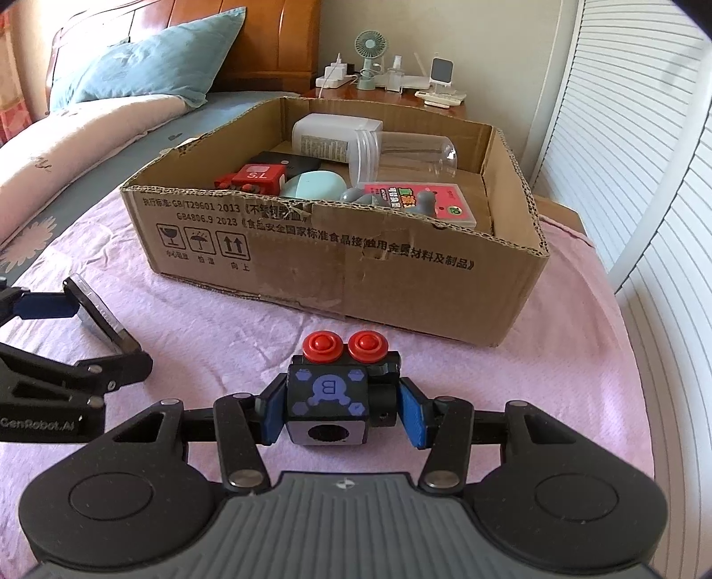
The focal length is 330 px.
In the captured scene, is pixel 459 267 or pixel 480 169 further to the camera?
pixel 480 169

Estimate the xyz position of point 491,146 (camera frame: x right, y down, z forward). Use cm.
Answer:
(15.3, -16.9, 29.8)

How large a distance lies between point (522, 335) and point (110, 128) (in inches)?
33.95

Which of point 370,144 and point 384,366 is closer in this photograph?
point 384,366

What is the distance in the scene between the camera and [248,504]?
0.049m

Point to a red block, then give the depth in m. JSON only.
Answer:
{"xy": [258, 176], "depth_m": 0.229}

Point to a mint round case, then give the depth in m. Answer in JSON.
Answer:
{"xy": [311, 185], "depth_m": 0.228}

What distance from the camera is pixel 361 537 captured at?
0.043 meters

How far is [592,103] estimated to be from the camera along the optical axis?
0.585m

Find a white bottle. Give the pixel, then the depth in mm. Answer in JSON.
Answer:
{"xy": [334, 135], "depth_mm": 292}

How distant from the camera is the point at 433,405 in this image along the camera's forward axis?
0.315 ft

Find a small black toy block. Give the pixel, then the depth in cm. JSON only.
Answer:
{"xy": [329, 398], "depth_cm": 11.9}

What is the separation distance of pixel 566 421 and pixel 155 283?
290 mm

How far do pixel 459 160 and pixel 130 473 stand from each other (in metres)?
0.382

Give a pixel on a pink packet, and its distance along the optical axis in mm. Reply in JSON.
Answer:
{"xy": [448, 200], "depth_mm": 245}

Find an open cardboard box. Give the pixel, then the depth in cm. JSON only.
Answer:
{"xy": [337, 276], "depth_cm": 17.4}

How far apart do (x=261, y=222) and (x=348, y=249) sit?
0.046m

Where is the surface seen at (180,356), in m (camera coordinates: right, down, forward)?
(-0.099, 0.030, 0.177)

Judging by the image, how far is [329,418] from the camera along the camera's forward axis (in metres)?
0.114

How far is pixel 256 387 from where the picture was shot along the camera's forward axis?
16.9 cm

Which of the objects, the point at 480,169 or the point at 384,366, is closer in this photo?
the point at 384,366

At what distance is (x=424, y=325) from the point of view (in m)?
0.184

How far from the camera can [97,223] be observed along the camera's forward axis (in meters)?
0.266
